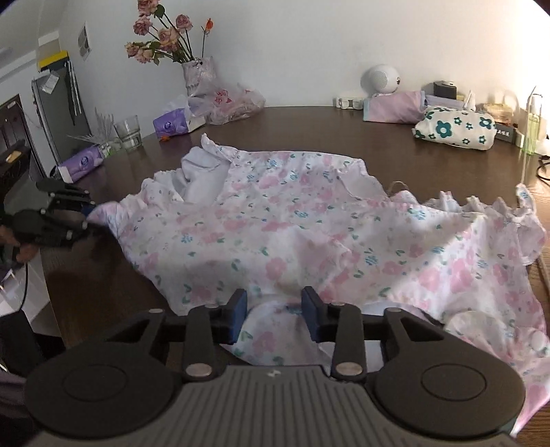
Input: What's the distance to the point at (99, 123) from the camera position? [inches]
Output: Its depth is about 79.7 inches.
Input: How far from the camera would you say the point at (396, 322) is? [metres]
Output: I'd estimate 0.077 metres.
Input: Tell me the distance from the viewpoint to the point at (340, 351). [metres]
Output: The camera is 0.064 metres from the point at (340, 351).
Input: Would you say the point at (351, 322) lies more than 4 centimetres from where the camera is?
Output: Yes.
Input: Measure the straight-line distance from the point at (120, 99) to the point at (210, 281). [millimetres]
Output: It comes to 2103 millimetres.
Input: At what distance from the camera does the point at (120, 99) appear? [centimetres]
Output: 153.8 centimetres from the camera.
